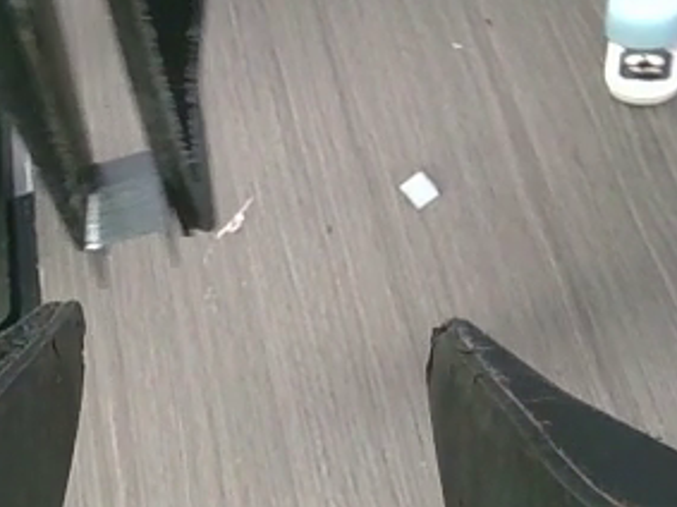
[request] pixel <254, 376> further than 80 cm from cam
[reply] no
[request] Where along the depth axis is pixel <125, 96>, counting from the camera? Give it in cm. Use a full sentence.
[reply] Pixel <125, 96> is at a depth of 45.9 cm.
[request] How far is pixel <592, 190> from where the picture was taken? Give it in cm. Use a full sentence.
[reply] Along the camera's viewing axis, pixel <592, 190> is 37.9 cm out.
[request] If I'm looking through this camera, how far away is pixel <582, 60>? Give it in cm. Use a full sentence.
[reply] The z-distance from the camera to pixel <582, 60> is 40.0 cm.
[request] Where along the depth axis is pixel <264, 108>, counting from the camera? Give it in cm. Use a full sentence.
[reply] The estimated depth of pixel <264, 108> from the camera is 43.4 cm.
[request] From this vantage point, how far off is pixel <101, 209>? Give it in cm. Use a full sentence.
[reply] From where the picture was taken, pixel <101, 209> is about 16.1 cm away.
[request] I want to know how far pixel <563, 257> is from the camera. Give it in cm. Use a full sentence.
[reply] The distance between the lens and pixel <563, 257> is 37.2 cm.
